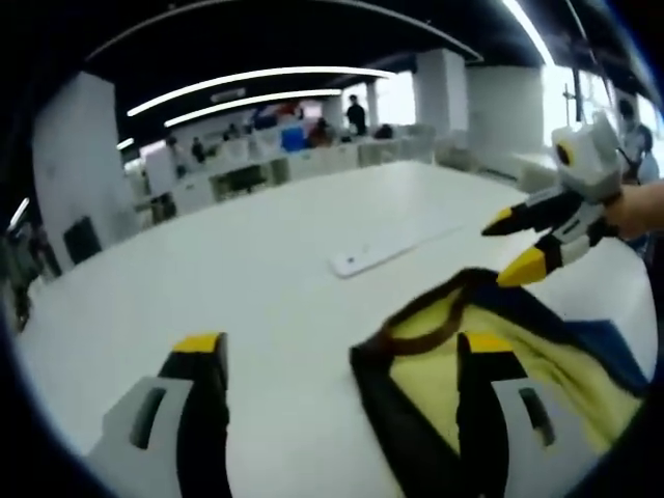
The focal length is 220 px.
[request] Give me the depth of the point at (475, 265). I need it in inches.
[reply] The distance between the lens and the point at (475, 265) is 11.5 in.
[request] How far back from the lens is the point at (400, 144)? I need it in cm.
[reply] Relative to the camera, the point at (400, 144) sits at a depth of 199.0 cm.
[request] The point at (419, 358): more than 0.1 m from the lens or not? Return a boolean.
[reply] True
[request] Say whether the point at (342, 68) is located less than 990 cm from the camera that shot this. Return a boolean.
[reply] True
